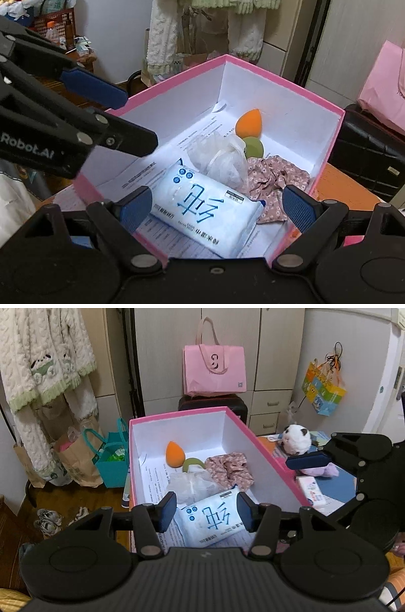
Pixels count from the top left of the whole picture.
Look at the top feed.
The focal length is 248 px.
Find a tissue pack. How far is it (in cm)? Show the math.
Position in the image: (208, 214)
Edges: (156, 183), (249, 234)
Size in pixels = √((249 - 156)² + (234 - 183)²) = 106 px
Actual size ≈ 12.3 cm
Distance = focal length × actual size / size in pixels = 248 × 12.3 / 106 = 28.8 cm
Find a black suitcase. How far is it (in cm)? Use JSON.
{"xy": [373, 156], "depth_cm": 72.3}
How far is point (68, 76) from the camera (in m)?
0.146
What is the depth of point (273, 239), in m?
0.266
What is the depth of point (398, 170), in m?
0.672
